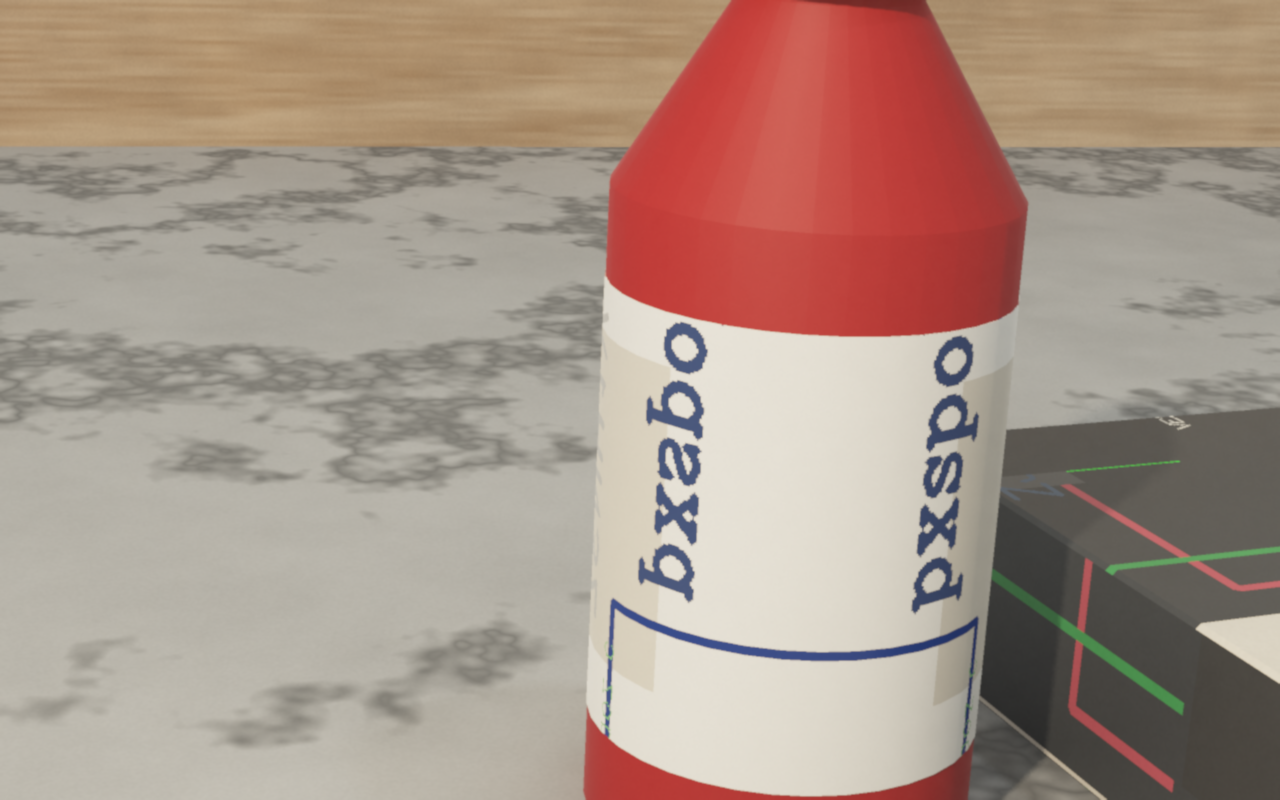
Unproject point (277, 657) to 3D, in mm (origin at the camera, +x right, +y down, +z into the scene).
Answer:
(-63, 45, 373)

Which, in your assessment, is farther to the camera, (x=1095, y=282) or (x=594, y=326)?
(x=1095, y=282)

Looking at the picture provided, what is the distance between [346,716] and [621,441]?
0.268 ft

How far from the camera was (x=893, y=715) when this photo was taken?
30.0cm

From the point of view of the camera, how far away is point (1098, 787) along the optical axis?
0.34 m

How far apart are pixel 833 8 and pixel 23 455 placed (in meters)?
0.25

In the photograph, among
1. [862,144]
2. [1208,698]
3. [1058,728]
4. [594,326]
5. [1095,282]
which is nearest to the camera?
[862,144]

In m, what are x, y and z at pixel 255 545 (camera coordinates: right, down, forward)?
(-0.076, 0.029, 0.423)

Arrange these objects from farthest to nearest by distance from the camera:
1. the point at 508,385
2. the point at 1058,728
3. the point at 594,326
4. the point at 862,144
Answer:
the point at 594,326, the point at 508,385, the point at 1058,728, the point at 862,144

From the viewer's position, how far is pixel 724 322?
284 millimetres

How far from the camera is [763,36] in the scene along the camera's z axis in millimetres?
287

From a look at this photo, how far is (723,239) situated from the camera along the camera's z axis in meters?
0.28

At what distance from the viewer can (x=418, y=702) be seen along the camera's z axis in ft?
1.18

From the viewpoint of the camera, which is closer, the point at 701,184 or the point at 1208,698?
the point at 701,184

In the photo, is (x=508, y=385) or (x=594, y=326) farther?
(x=594, y=326)

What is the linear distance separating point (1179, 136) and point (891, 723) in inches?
26.09

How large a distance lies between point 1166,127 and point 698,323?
2.199ft

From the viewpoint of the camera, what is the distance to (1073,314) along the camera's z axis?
24.80 inches

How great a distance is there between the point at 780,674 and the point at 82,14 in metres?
0.57

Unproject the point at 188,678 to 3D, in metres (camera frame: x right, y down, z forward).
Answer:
(-0.076, 0.047, 0.363)

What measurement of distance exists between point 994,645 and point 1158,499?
37 mm

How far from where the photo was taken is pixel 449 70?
829 millimetres

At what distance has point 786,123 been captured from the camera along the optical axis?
0.28m
